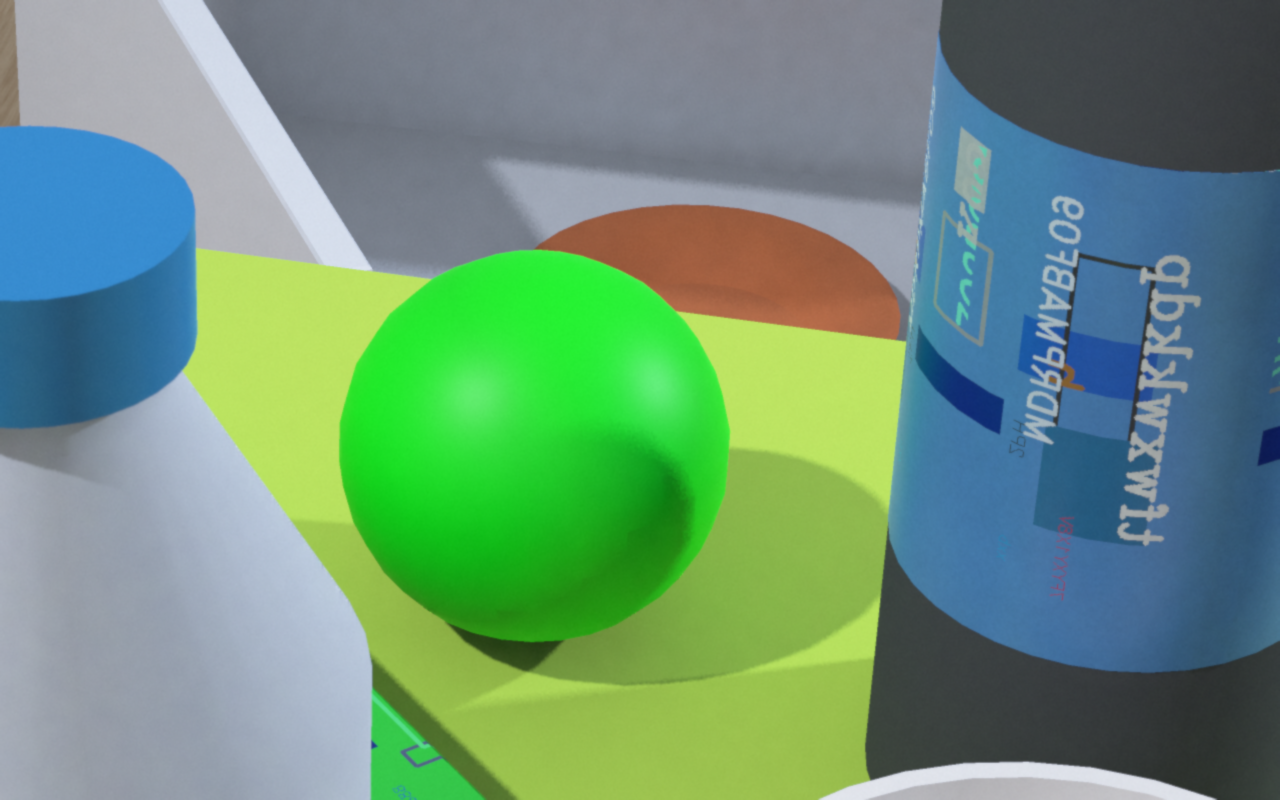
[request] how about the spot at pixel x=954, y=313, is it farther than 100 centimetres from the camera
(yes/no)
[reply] No
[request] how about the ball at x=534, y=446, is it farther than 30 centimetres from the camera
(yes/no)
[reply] Yes
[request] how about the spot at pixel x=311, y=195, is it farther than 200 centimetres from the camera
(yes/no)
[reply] No
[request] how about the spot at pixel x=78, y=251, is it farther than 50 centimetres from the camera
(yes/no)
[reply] No
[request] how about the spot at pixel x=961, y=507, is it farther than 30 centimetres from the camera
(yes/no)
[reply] Yes
